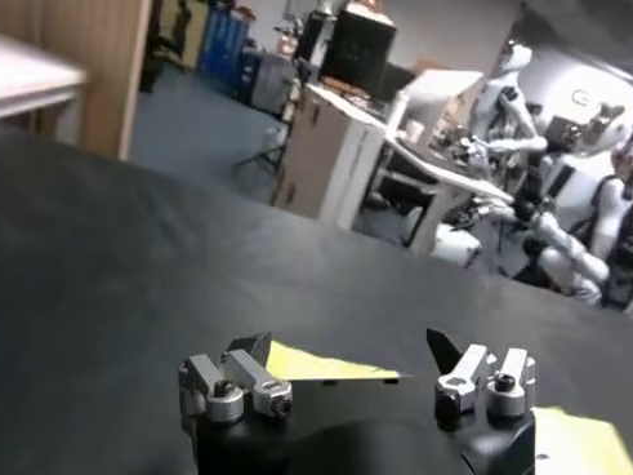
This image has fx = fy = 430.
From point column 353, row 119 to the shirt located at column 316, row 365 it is 943 millimetres.
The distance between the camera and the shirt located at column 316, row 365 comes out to 303 millimetres.
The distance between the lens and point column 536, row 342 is 496 millimetres.
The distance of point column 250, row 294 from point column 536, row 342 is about 352 millimetres.
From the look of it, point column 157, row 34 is 6373 millimetres from the camera.
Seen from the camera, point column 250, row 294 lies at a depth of 380 millimetres.
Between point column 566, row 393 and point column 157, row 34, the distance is 7236 millimetres.
